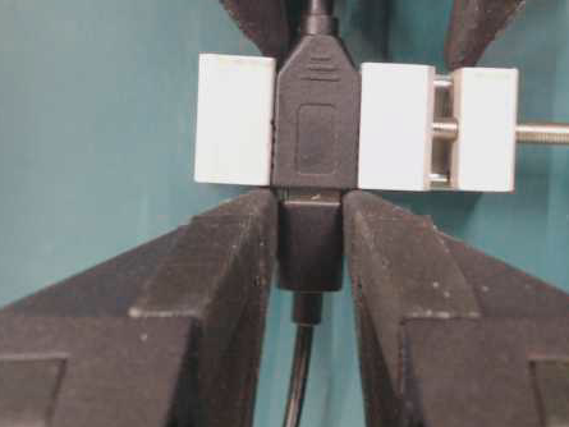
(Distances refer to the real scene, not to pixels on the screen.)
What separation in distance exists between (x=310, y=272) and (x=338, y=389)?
20 mm

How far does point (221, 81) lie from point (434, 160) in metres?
0.035

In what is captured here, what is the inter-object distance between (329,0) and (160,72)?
31 millimetres

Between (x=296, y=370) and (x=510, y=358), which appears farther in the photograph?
(x=296, y=370)

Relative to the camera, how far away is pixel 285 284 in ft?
0.472

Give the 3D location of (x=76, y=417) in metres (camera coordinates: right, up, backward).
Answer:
(-0.016, -0.016, -0.064)

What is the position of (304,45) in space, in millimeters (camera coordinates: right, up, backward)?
(3, 28, -136)

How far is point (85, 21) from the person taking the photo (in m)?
0.134

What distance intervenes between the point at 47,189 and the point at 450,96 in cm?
6.5

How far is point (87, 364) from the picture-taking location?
0.070 meters

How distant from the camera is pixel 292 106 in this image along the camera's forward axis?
0.136 metres

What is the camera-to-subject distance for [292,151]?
137 mm

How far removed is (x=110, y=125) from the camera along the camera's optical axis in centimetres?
13.4

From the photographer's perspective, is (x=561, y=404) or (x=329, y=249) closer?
(x=561, y=404)

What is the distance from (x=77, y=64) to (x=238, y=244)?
5.1cm

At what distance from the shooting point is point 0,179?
0.134m

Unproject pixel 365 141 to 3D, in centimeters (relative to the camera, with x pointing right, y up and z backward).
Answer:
(1.2, 1.1, -12.7)

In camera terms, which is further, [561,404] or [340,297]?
[340,297]

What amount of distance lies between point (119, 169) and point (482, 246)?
61mm

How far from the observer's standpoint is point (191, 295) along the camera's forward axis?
0.083 m

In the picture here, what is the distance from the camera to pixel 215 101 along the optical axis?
0.379ft
